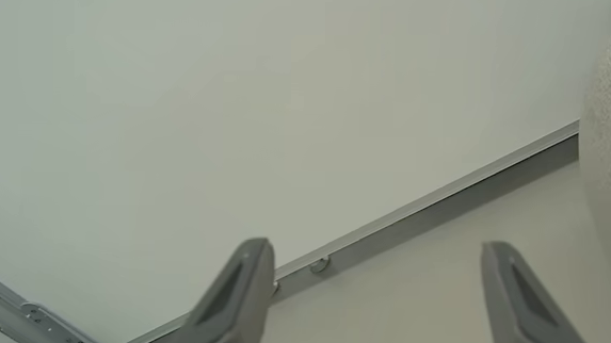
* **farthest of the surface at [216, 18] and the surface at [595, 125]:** the surface at [216, 18]
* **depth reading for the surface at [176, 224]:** 0.761 meters
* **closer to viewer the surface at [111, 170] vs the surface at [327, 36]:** the surface at [327, 36]
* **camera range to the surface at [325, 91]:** 0.649 meters
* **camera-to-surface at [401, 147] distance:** 0.690 meters
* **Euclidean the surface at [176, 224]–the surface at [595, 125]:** 0.575 meters
